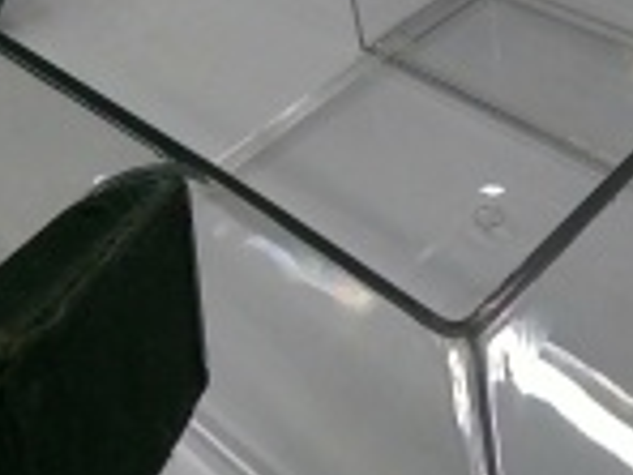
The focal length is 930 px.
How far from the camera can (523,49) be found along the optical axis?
25.9cm

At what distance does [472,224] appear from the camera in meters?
0.222

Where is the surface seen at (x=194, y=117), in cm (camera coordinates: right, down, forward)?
(-3.3, -3.4, 27.1)

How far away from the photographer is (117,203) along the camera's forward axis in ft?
0.291

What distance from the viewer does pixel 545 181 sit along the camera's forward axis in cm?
22.7

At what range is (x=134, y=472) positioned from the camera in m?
0.085

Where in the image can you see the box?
(609, 49)

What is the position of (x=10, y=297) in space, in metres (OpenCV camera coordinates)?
(-0.022, 0.004, 0.075)

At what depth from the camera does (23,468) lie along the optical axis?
69 mm

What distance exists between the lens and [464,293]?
209mm

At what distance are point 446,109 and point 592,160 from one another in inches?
1.75

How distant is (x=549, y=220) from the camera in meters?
0.218

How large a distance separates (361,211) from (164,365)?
0.146 m
